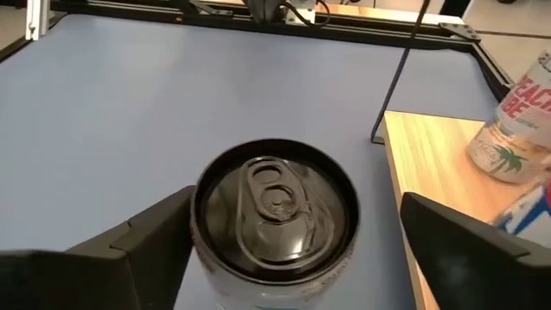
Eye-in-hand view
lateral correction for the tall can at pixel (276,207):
1.1 cm left.
